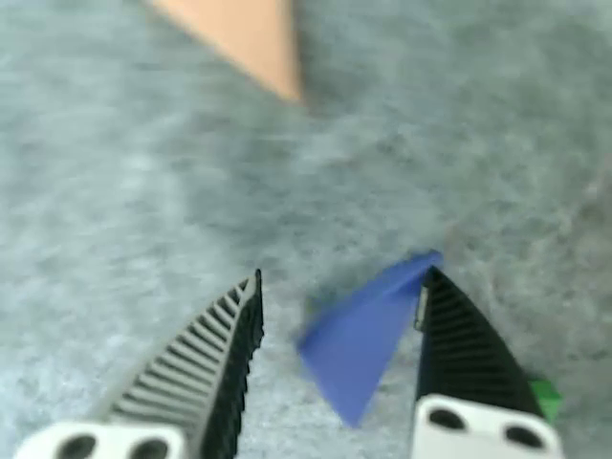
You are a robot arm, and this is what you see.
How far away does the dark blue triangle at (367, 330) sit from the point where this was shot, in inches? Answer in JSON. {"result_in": 4.9}
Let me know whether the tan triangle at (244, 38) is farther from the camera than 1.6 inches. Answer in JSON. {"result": true}
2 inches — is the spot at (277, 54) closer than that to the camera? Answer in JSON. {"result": false}
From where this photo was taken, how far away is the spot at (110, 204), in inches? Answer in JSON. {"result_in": 4.4}
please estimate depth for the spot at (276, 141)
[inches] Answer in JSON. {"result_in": 4.1}
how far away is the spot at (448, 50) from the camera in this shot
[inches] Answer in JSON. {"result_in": 3.8}
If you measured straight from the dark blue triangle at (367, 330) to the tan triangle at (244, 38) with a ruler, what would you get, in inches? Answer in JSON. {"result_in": 3.2}
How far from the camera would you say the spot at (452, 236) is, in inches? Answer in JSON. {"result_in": 4.6}
